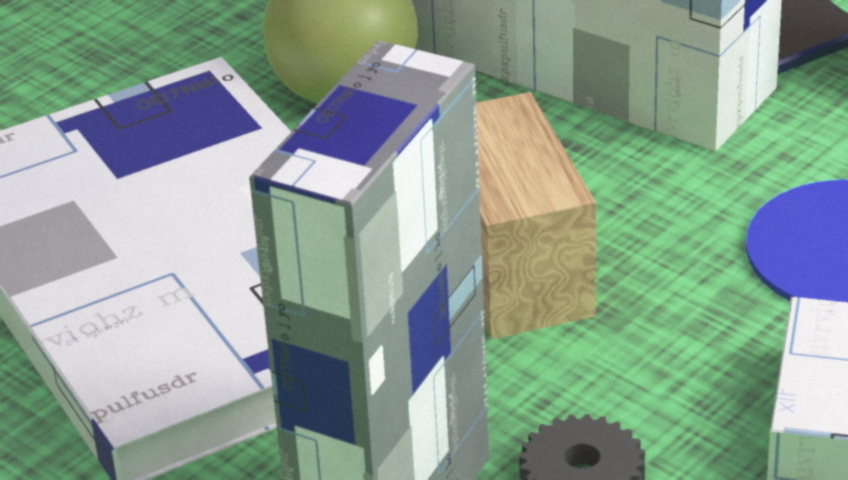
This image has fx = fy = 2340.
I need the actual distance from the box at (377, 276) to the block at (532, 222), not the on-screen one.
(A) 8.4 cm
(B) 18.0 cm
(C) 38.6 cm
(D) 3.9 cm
B

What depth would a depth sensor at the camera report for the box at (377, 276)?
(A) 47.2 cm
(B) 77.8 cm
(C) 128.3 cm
B

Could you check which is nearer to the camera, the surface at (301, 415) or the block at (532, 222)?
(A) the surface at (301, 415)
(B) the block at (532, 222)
A

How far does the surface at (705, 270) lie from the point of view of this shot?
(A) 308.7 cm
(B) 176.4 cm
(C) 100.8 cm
C

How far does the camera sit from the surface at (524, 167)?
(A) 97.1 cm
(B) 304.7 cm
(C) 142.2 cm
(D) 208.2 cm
A

